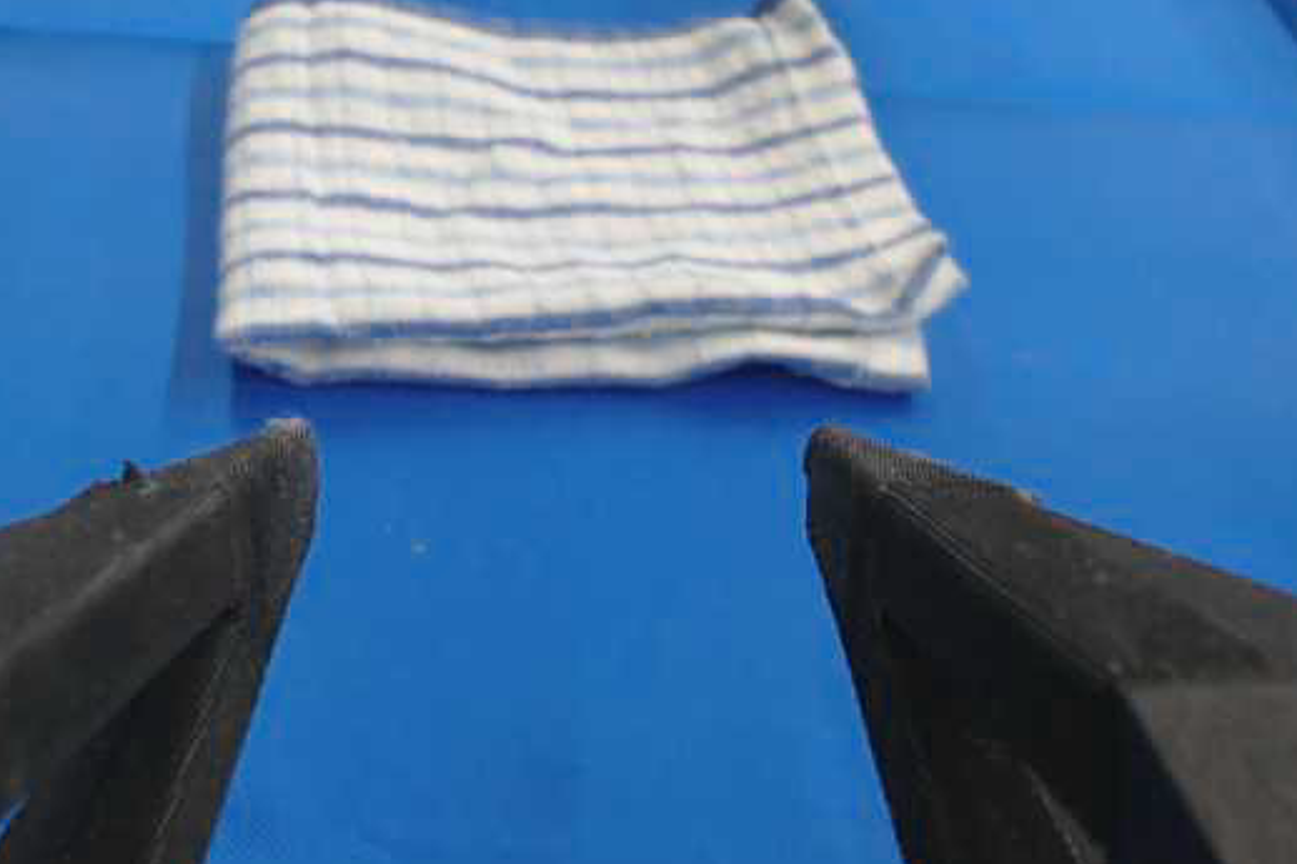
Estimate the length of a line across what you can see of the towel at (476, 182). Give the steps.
Physical size ≈ 18.2 cm
Endpoints: (223, 180), (904, 188)
Apparent size = √((904 − 223)² + (188 − 180)²) = 681 px
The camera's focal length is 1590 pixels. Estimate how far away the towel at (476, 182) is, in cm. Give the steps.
Depth = focal length × physical size ÷ apparent size = 1590 × 18.2 ÷ 681 = 42.5 cm
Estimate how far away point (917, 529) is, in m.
0.126
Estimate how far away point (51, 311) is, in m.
0.388
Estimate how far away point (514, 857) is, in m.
0.301
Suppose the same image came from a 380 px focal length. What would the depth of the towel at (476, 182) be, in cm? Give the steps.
Depth = focal length × physical size ÷ apparent size = 380 × 18.2 ÷ 681 = 10.2 cm
